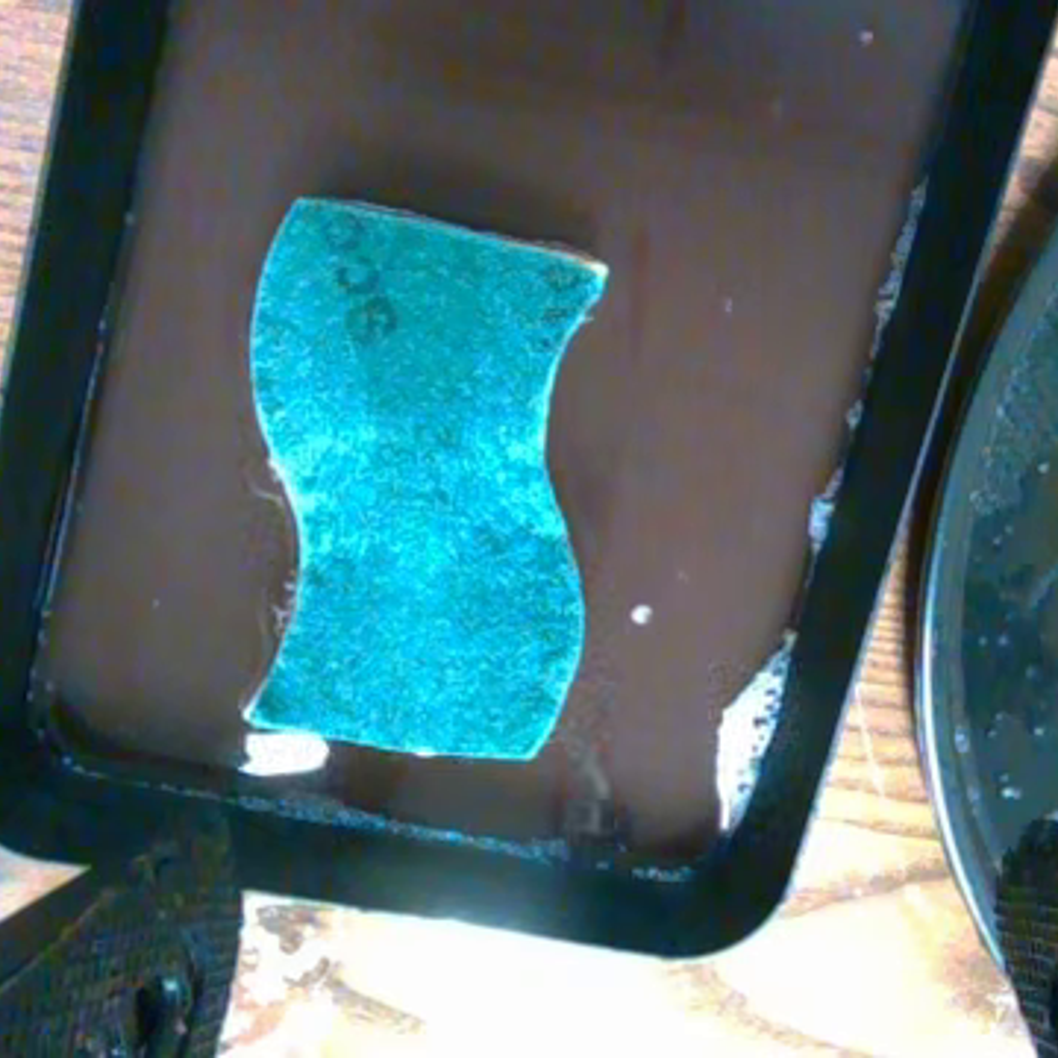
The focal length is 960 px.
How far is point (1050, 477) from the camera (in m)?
0.25
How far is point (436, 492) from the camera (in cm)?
22.6
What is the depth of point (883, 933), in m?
0.28
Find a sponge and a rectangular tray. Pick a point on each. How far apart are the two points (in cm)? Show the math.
Sponge: at (421, 312), depth ≈ 21.8 cm
Rectangular tray: at (89, 721), depth ≈ 22.4 cm
Gap across the image ≈ 12.4 cm
Depth gap = 22.4 - 21.8 = 0.6 cm
Distance = √(gap across the image² + depth gap²) = √(12.4² + 0.6²) = 12.4 cm
